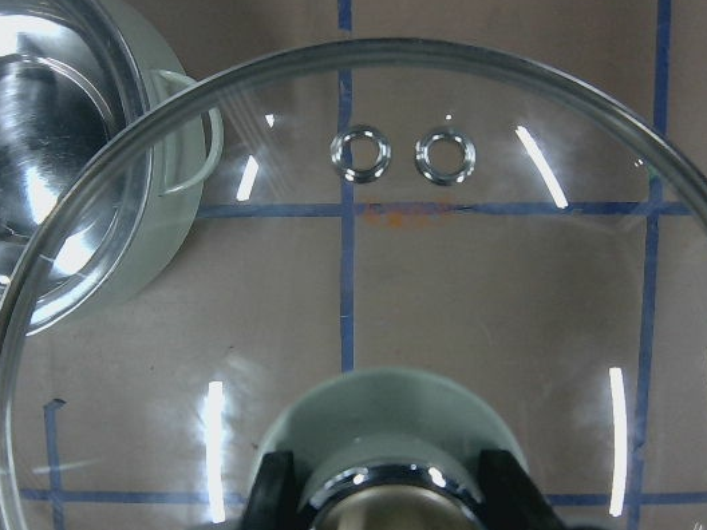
[INFO] measured depth of the spot at pixel (624, 501): 506 millimetres
[INFO] the spot at pixel (3, 467) depth from viewpoint: 187 millimetres
[INFO] extra depth of the spot at pixel (85, 431) over the spot at pixel (336, 458): 369 millimetres
